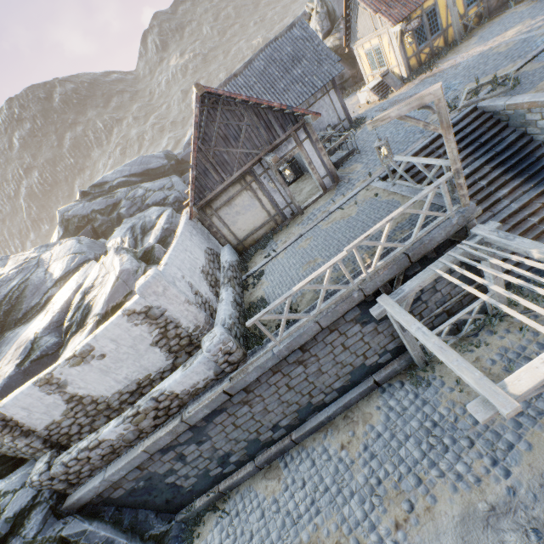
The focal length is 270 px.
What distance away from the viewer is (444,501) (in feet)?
19.4

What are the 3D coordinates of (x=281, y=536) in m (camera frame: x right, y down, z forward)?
(0.26, 6.96, 7.15)

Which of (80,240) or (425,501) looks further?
(80,240)

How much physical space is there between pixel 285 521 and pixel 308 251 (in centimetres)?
790

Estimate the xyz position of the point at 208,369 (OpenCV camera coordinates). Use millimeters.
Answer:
(-1710, 2628, 7344)

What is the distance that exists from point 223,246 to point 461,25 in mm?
18729

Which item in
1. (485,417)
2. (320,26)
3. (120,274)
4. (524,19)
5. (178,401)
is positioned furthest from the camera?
(320,26)

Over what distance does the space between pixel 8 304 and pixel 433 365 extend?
851 inches

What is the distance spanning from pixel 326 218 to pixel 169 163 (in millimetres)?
23165

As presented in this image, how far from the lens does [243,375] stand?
7.29 m

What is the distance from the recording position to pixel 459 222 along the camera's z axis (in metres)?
6.89

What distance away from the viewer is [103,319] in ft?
34.5

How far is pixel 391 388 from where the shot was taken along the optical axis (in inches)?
319

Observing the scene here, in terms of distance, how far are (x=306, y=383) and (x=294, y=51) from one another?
16587 mm

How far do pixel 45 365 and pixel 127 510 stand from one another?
6949mm

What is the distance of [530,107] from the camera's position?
8.51 metres

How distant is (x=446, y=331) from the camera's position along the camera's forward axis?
7637 millimetres

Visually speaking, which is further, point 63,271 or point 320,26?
point 320,26

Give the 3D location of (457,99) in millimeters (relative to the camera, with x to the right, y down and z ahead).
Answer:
(7516, -6966, 11008)

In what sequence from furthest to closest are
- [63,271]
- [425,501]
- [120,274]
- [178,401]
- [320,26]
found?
[320,26] → [63,271] → [120,274] → [178,401] → [425,501]

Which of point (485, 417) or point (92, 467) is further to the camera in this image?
point (92, 467)

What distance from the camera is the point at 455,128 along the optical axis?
10.0m

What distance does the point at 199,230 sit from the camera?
11.2 m
